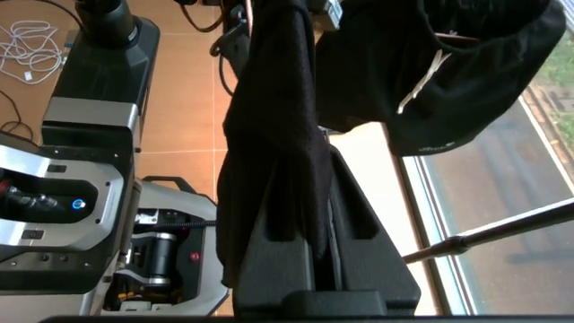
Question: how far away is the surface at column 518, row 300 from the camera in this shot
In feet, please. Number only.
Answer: 3.5

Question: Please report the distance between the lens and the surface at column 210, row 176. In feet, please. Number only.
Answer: 4.4

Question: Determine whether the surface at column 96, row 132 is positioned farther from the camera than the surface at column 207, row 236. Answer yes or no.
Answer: No.

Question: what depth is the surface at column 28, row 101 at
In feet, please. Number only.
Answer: 4.6

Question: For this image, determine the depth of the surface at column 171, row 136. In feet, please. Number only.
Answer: 4.6

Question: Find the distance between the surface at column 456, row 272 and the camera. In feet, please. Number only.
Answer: 4.1

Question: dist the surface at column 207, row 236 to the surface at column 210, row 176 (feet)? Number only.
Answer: 1.3

